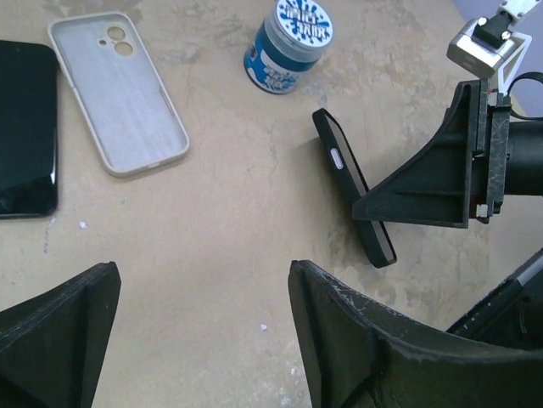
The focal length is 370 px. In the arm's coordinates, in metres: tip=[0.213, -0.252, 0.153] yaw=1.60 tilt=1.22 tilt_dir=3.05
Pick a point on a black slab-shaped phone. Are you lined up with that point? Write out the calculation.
Black slab-shaped phone: at (2, 121)
Where the gripper would land if lowered straight down: (152, 305)
Error right in the picture ≈ -0.124 m
Error up in the picture ≈ 0.128 m
Picture right, in the arm's axes = (cos(yaw), sin(yaw)) = (cos(1.60), sin(1.60)) = (-0.029, 1.000)
Picture up, in the arm's axes = (-sin(yaw), cos(yaw)) = (-1.000, -0.029)
Move = error right × picture right + error up × picture up = -0.124 × (-0.029, 1.000) + 0.128 × (-1.000, -0.029) = (-0.124, -0.128) m
New position = tip + move = (0.213, -0.252) + (-0.124, -0.128) = (0.089, -0.380) m
Distance to move = √((-0.124)² + (-0.128)²) = 0.178 m
Lined up (within 0.02 m)? 0.178 ≥ 0.02, so no
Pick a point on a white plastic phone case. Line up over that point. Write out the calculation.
White plastic phone case: at (109, 71)
Where the gripper would land if lowered straight down: (152, 305)
Error right in the picture ≈ -0.054 m
Error up in the picture ≈ 0.197 m
Picture right, in the arm's axes = (cos(yaw), sin(yaw)) = (cos(1.60), sin(1.60)) = (-0.029, 1.000)
Picture up, in the arm's axes = (-sin(yaw), cos(yaw)) = (-1.000, -0.029)
Move = error right × picture right + error up × picture up = -0.054 × (-0.029, 1.000) + 0.197 × (-1.000, -0.029) = (-0.195, -0.060) m
New position = tip + move = (0.213, -0.252) + (-0.195, -0.060) = (0.018, -0.312) m
Distance to move = √((-0.195)² + (-0.060)²) = 0.204 m
Lined up before the move (within 0.02 m)? 0.204 ≥ 0.02, so no
